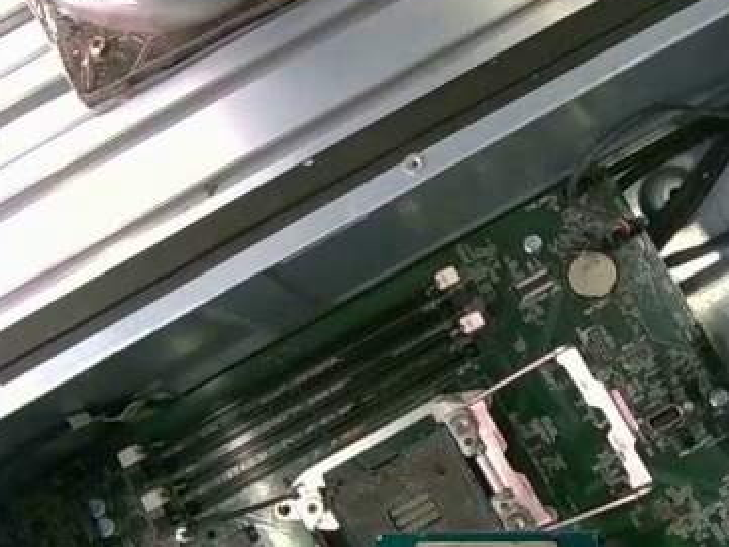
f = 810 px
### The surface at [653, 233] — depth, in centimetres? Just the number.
34.0

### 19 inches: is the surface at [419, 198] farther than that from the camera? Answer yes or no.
No.

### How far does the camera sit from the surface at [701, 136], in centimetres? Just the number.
34.8

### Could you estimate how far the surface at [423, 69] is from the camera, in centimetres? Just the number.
36.7

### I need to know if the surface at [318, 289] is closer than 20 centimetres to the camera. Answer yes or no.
No.

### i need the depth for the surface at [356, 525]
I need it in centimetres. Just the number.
32.5

